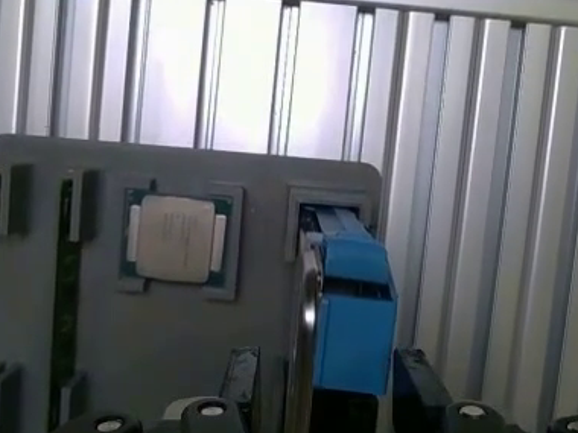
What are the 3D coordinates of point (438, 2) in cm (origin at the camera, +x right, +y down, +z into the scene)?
(7.7, -11.0, 30.3)

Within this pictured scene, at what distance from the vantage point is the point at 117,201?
30.4 centimetres

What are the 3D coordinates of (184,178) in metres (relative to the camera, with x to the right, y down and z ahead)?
(-0.053, -0.020, 0.304)

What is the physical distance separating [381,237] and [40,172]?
17.9 centimetres

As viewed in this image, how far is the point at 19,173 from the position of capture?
293mm

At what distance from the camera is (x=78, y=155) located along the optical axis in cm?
30.4

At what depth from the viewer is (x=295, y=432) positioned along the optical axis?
0.177 meters

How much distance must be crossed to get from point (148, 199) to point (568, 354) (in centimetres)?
23.5

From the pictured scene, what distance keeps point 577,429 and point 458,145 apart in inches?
8.59

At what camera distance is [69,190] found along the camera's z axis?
28.8cm

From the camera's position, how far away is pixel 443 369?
12.89 inches

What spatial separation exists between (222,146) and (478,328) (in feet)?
0.546

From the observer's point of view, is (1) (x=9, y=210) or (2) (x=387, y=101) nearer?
(1) (x=9, y=210)

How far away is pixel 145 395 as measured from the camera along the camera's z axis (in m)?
0.321

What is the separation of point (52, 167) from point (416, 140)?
0.616 ft

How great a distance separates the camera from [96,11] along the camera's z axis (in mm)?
303

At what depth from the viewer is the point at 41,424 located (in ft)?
1.043

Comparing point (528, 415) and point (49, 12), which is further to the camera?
point (528, 415)

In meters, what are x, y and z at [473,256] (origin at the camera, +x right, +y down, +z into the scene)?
(0.097, 0.020, 0.320)

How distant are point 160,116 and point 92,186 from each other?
5.0cm
